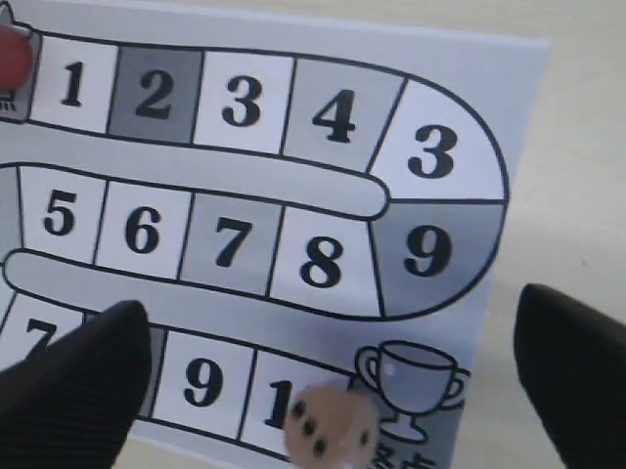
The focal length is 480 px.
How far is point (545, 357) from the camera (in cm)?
10.3
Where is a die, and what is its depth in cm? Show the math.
Pixel: (331, 429)
Opposite edges: (283, 426), (378, 426)
Apparent size = 378 - 283 = 95 px
True size ≈ 4.1 cm
Depth = focal length × true size / apparent size = 480 × 4.1 / 95 = 20.7 cm
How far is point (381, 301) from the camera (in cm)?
21.2
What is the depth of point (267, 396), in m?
0.226
